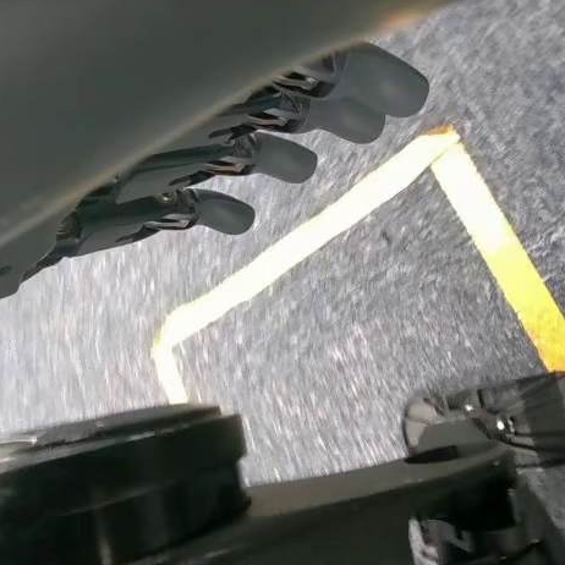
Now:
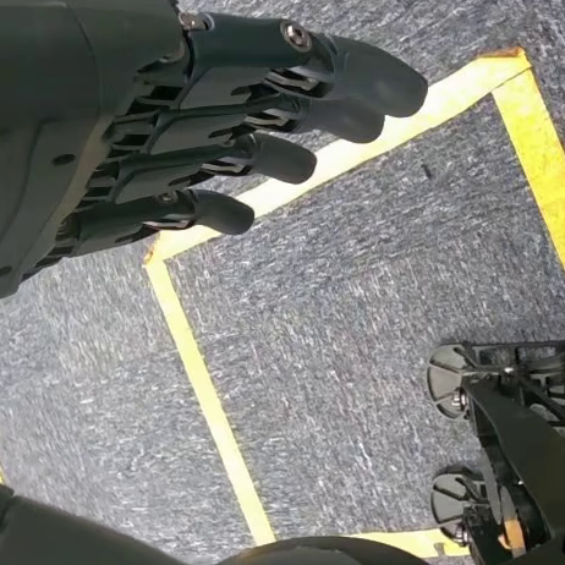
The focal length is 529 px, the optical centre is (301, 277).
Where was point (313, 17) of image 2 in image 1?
hidden
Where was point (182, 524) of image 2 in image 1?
out of view
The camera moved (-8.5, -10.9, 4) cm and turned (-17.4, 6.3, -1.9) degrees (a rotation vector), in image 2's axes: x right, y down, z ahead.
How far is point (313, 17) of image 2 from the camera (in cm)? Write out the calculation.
Match in image 1: hidden, so can't triangulate
Depth: about 50.2 cm
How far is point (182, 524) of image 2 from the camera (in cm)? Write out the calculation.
Match in image 1: out of view, so can't triangulate
Depth: about 71.7 cm
